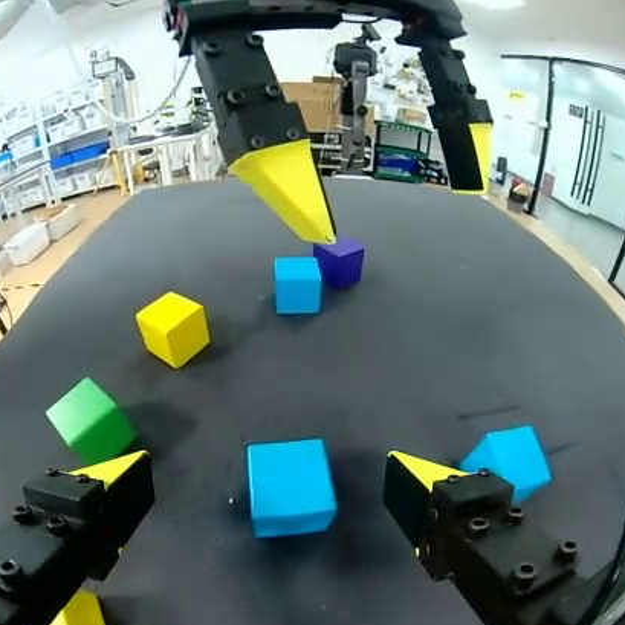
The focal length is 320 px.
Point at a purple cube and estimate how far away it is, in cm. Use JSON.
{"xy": [340, 262], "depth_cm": 23.2}
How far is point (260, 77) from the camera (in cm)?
7.4
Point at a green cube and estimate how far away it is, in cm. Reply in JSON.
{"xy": [84, 416], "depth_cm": 12.5}
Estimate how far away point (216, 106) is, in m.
0.079
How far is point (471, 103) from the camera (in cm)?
9.6
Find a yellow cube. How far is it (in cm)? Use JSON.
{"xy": [173, 327], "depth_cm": 17.3}
